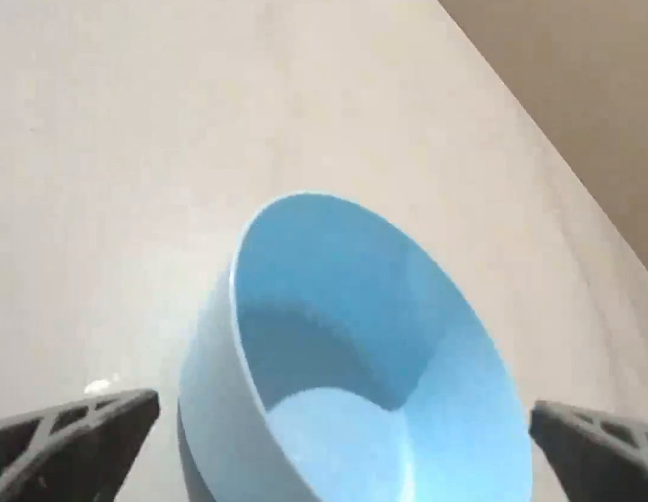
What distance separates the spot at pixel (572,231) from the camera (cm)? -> The depth is 58.6 cm.
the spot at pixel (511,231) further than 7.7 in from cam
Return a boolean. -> true
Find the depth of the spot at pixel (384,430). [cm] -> 21.0 cm from the camera.
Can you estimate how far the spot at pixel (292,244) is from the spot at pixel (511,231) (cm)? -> Looks like 30.6 cm.
